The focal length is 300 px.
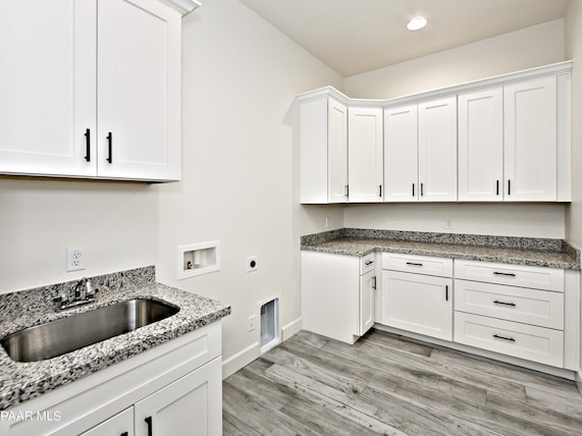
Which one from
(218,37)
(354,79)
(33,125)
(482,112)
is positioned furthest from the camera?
(354,79)

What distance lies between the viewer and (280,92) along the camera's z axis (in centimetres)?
287

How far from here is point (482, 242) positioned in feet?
10.2

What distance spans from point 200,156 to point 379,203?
2.33 metres

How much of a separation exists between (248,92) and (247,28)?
514mm

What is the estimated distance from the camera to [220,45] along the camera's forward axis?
7.34 feet

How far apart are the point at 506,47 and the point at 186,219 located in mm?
3378

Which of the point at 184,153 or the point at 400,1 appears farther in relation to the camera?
the point at 400,1

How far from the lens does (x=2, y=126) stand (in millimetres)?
1060

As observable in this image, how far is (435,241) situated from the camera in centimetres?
338

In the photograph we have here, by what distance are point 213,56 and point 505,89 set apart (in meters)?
2.49

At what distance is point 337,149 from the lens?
3.10 meters

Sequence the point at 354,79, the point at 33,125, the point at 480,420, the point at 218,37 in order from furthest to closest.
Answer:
the point at 354,79
the point at 218,37
the point at 480,420
the point at 33,125

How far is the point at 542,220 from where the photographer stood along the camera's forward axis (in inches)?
112

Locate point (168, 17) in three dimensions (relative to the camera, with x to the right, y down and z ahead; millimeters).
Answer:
(-634, -1038, 1564)

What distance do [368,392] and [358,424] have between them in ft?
1.09

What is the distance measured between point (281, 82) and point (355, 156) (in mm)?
1068

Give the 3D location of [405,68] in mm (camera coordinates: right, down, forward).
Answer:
(1317, -1727, 3541)

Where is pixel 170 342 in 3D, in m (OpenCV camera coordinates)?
(-0.49, 0.51, 1.23)

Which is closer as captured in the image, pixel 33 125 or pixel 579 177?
pixel 33 125

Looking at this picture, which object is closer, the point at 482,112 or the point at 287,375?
the point at 287,375

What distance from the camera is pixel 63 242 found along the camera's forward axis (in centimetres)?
147

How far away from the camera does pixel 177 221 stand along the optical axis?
1.98 meters
